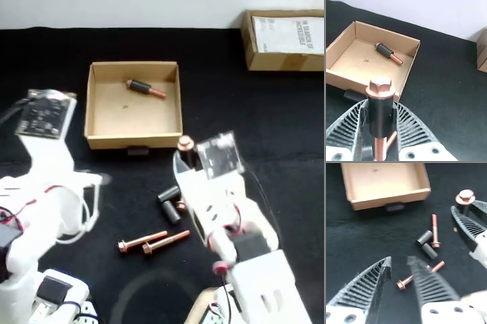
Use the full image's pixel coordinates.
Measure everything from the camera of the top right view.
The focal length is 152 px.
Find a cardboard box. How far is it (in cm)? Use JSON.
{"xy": [346, 78], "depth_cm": 25.1}
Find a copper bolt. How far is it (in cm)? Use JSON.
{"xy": [380, 88], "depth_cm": 10.6}
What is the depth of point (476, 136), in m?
0.25
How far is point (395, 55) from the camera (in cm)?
35.1
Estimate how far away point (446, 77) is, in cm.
32.6
